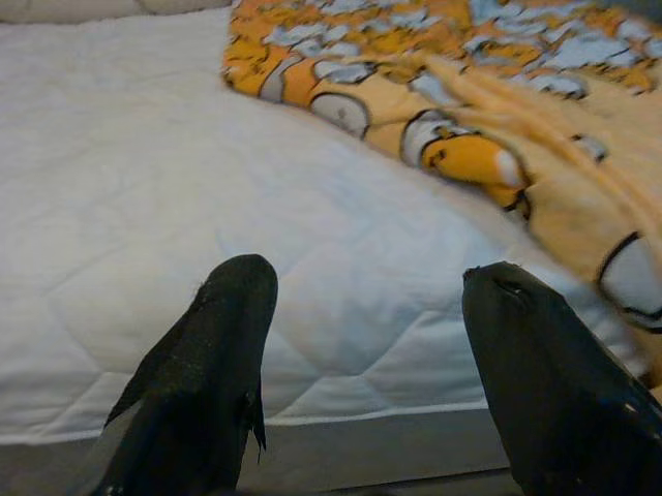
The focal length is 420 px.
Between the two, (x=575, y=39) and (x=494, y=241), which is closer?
(x=494, y=241)

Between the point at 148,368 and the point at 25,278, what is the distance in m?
0.433

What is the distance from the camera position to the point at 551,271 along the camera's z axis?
15.31 inches

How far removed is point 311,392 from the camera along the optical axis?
0.389m

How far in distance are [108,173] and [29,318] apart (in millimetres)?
214

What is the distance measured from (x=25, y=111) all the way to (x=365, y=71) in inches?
21.82

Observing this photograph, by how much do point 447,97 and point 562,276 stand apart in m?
0.261

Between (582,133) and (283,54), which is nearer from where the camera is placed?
(582,133)

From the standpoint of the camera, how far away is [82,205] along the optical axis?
0.477 metres

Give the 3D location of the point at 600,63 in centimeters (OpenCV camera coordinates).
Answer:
(43.5, -30.7, 68.8)

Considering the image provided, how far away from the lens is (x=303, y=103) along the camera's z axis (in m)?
0.605

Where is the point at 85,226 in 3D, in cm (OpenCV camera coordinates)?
(-26.6, -2.5, 44.9)

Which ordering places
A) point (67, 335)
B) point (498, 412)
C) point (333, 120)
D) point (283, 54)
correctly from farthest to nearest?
1. point (283, 54)
2. point (333, 120)
3. point (67, 335)
4. point (498, 412)

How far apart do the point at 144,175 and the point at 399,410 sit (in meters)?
0.400

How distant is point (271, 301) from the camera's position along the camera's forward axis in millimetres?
98

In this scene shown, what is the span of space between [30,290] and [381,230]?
1.105ft

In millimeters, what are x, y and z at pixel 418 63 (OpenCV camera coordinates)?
(114, -255, 574)

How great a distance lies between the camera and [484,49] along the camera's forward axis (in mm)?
781

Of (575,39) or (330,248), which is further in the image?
(575,39)

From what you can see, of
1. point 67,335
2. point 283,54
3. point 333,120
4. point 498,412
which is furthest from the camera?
point 283,54

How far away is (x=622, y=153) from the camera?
0.398m

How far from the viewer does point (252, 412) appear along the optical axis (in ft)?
0.266

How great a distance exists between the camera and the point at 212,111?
64.2cm
